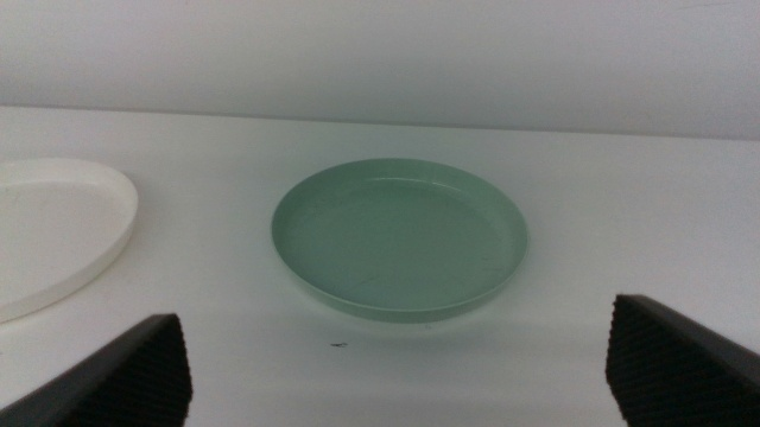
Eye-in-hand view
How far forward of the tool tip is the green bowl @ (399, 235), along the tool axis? 28.5 cm
